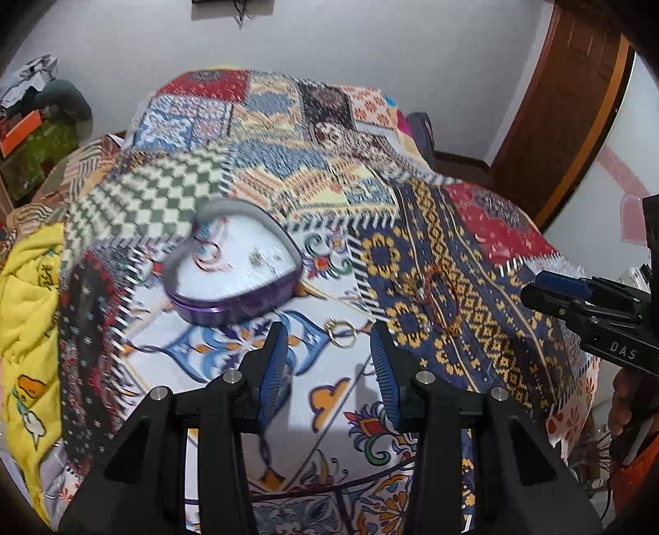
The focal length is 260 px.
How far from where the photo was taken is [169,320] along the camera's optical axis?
0.156 meters

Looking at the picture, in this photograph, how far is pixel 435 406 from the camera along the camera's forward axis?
2.38 inches

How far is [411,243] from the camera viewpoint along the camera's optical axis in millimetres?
250

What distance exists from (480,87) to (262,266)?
2.027 m

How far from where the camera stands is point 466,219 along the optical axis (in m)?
0.282

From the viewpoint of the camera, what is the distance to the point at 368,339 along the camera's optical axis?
0.181 m

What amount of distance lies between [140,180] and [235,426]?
0.911 ft

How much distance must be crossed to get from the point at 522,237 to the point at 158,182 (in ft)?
1.444

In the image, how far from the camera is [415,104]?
53.52 inches

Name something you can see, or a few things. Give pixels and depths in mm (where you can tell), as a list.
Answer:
- wooden door (573, 98)
- red-orange beaded bracelet (443, 297)
- purple heart-shaped box (234, 268): 173 mm
- yellow blanket (27, 313)

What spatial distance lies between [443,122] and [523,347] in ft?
6.104

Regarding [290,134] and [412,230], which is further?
[290,134]

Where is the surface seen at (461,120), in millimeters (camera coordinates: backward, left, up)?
(-1491, -991, 1105)

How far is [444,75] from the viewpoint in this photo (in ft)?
3.856

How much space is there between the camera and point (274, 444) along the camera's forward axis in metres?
0.118

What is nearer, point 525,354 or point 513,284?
point 525,354

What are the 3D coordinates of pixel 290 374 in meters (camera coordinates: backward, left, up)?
(-0.153, 0.025, -0.069)

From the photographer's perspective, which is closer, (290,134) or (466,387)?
(466,387)
